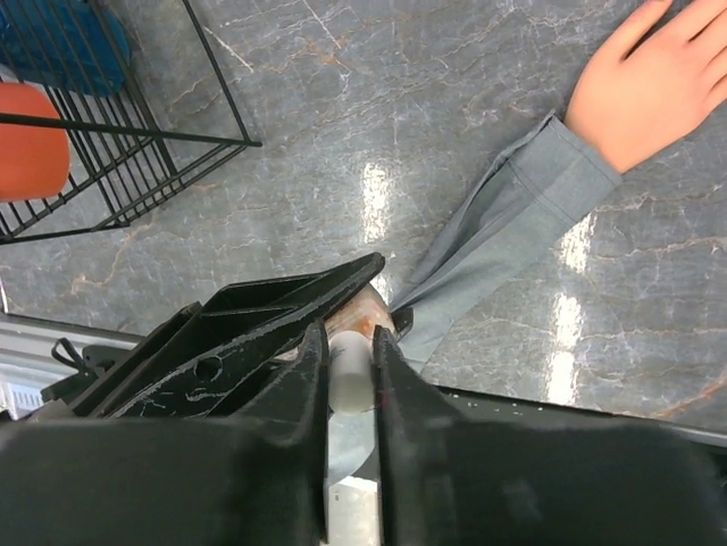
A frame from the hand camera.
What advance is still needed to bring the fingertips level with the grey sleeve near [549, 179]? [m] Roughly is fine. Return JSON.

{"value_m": 0.17}

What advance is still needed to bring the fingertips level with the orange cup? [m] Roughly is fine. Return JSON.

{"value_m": 0.17}

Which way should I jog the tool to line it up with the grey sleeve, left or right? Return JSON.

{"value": "right"}

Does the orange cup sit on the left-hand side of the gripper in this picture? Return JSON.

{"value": true}

